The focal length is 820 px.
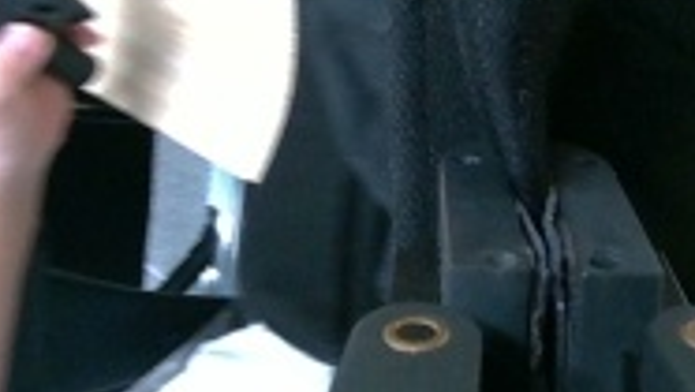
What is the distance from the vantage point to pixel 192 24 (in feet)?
1.540

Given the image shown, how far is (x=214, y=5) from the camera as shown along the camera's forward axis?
44.8cm

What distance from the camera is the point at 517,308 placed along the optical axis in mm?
79

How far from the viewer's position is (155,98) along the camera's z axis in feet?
1.695

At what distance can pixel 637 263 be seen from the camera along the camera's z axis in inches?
2.95

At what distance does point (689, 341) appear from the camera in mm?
68

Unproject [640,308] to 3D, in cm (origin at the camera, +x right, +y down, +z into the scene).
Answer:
(2.8, 1.1, 7.4)

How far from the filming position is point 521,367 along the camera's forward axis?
8.1 centimetres

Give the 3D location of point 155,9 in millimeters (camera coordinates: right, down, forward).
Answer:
(-114, -113, 501)

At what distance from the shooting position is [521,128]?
0.092 meters

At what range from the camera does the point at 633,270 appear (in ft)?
0.243
